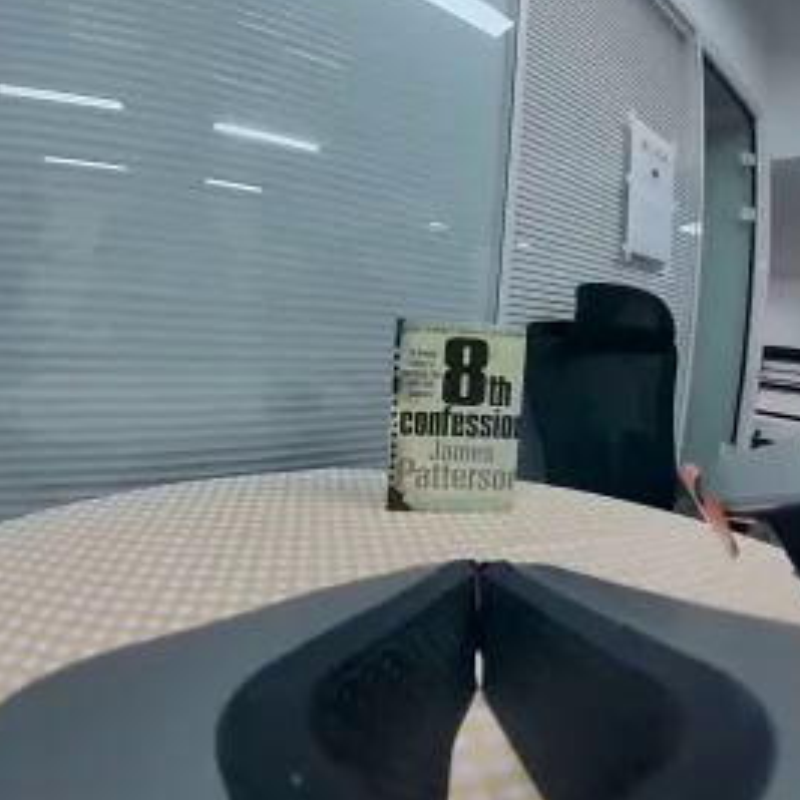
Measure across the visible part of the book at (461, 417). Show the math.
Physical span ~ 16.3 cm
Opposite edges: (391, 414), (517, 421)
Span in pixels = sqrt((517 - 391)**2 + (421 - 414)**2) = 126 px
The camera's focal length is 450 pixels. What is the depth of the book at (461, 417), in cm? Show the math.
Depth = focal length * physical span / span in pixels = 450 * 16.3 / 126 = 58.2 cm
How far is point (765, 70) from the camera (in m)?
2.251
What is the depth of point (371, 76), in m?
0.790
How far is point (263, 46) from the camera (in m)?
0.658
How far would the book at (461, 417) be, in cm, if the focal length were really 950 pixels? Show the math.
Depth = focal length * physical span / span in pixels = 950 * 16.3 / 126 = 122.9 cm
